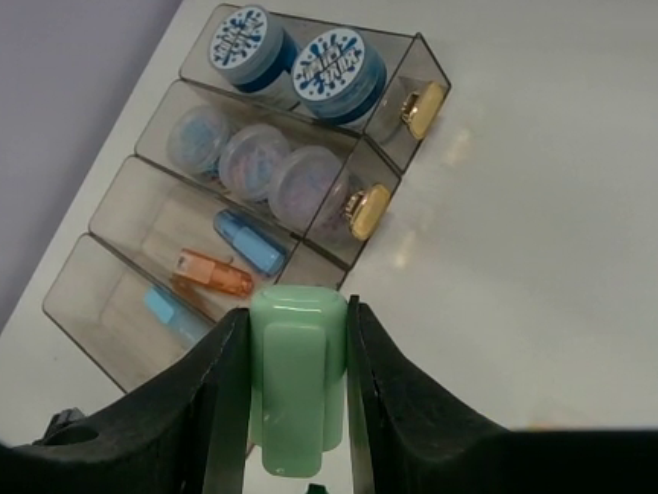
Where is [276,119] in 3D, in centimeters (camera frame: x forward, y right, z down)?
(46.8, -4.1, -9.9)

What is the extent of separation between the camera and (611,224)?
359 mm

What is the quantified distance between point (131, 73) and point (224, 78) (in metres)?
0.236

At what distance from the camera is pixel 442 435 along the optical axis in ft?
0.237

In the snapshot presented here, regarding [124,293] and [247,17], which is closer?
[247,17]

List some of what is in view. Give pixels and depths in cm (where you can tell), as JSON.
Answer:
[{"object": "blue pen", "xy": [245, 241], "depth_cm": 47.8}, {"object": "stepped clear trays", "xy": [428, 67]}]

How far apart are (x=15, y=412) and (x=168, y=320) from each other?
0.214 meters

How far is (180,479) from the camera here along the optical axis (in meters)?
0.072

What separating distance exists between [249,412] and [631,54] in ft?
1.224

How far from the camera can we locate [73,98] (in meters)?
0.639

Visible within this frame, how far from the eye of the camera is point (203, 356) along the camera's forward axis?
0.351ft

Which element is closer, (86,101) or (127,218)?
(127,218)

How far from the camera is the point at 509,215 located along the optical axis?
0.393m

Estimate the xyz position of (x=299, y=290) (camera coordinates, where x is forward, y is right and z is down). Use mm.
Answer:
(141, -7, 10)

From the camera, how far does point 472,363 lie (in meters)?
0.372

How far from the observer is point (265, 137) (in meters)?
0.460

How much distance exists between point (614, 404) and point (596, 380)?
1.6 cm

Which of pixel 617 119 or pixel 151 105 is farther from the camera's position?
pixel 151 105
